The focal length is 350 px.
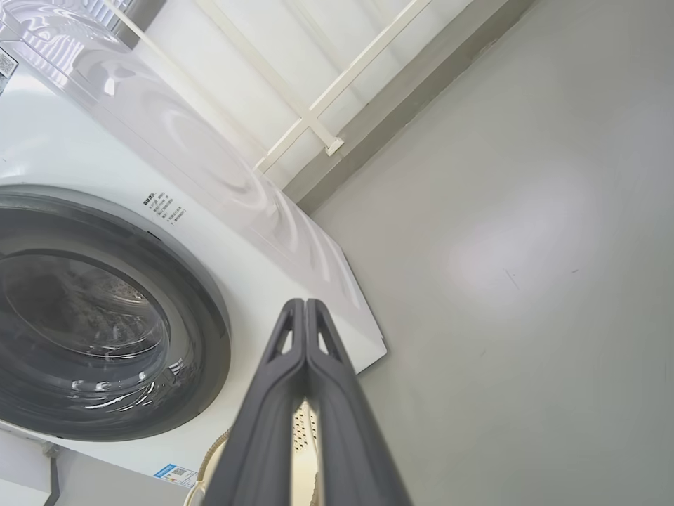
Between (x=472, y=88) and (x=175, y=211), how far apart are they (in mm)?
959

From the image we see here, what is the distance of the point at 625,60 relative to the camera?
0.689 m

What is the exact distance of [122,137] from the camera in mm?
351

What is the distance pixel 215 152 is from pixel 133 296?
0.885 feet

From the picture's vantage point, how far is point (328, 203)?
1211 millimetres

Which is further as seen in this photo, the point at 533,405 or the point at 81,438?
the point at 81,438

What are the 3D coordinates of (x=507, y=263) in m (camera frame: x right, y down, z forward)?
(0.275, 0.017, 0.591)

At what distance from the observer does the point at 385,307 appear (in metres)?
0.711

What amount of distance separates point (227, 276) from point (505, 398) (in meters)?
0.396

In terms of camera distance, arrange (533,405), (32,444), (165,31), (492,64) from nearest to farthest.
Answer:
(533,405) → (165,31) → (492,64) → (32,444)

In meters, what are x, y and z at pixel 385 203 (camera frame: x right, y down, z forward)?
(0.132, -0.135, 0.965)

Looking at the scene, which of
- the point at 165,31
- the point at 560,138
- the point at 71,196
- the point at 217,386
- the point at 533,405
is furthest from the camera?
the point at 165,31

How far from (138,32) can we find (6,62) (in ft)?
2.506

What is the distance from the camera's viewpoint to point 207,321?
0.439 metres

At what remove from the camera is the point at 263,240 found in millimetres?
485

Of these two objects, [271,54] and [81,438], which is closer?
[81,438]

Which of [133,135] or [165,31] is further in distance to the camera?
[165,31]

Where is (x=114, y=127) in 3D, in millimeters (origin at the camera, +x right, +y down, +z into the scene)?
(-246, -139, 349)

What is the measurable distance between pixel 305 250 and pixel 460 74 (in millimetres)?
898

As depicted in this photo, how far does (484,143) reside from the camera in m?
0.834

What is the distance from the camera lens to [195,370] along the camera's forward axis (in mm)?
485

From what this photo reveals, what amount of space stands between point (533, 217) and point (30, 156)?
721 millimetres

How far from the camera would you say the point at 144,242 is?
370 mm
